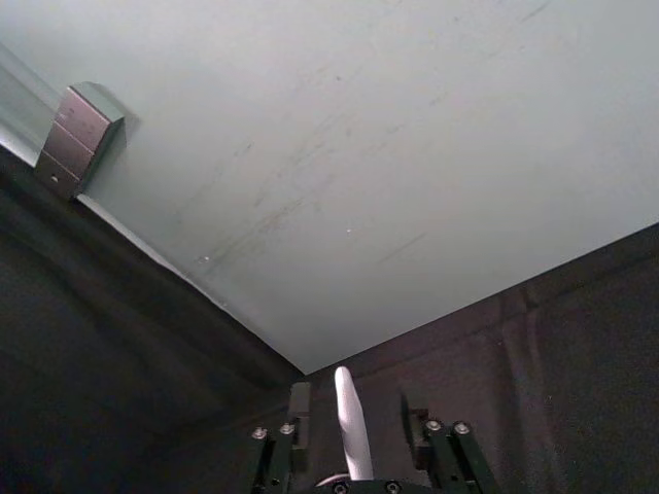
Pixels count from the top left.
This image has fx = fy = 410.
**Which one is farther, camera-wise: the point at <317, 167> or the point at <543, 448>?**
the point at <317, 167>

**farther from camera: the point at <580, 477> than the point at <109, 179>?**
no

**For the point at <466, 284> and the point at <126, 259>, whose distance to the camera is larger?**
the point at <126, 259>

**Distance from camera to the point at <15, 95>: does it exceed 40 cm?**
yes

